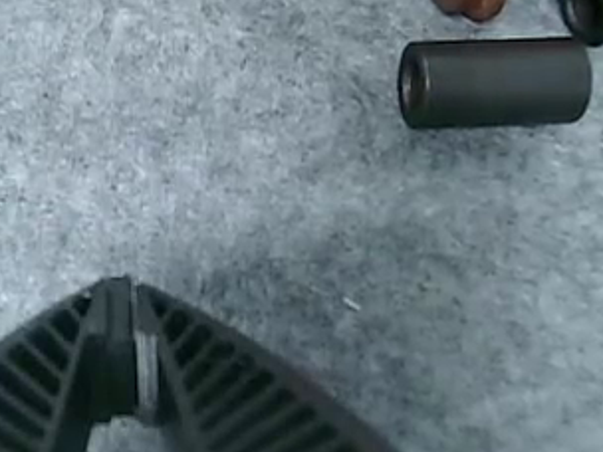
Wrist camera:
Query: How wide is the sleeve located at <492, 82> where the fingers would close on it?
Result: Roughly 0.7 in.
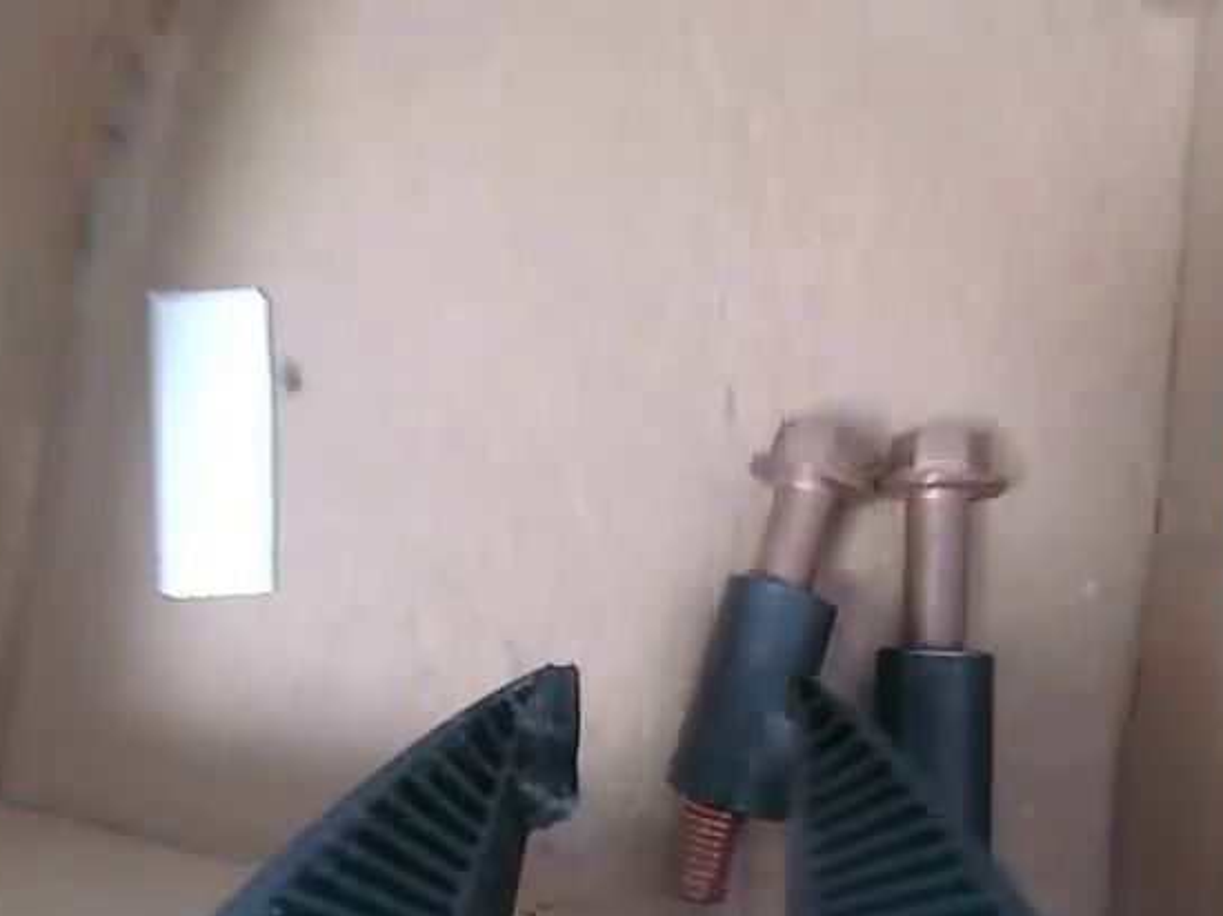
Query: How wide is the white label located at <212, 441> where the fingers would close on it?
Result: Roughly 0.8 in.
